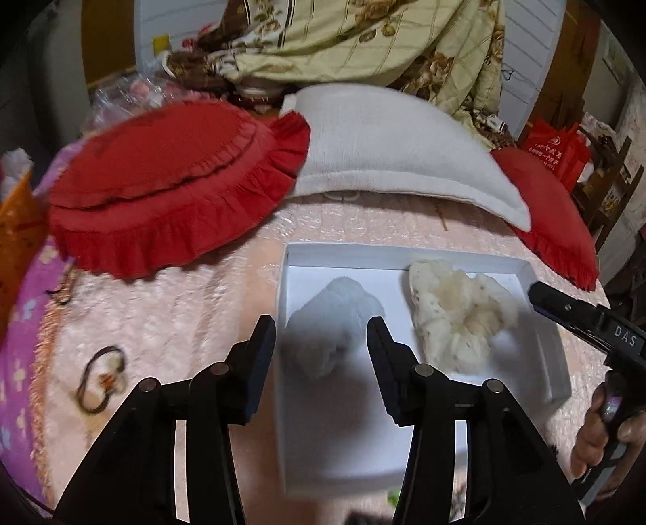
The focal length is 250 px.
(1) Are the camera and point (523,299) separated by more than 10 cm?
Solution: yep
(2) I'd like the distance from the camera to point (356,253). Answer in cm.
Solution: 23.9 cm
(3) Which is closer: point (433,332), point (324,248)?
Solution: point (433,332)
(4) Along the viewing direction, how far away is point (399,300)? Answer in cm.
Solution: 23.6 cm
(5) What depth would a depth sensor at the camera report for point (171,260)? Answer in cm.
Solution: 20.4 cm
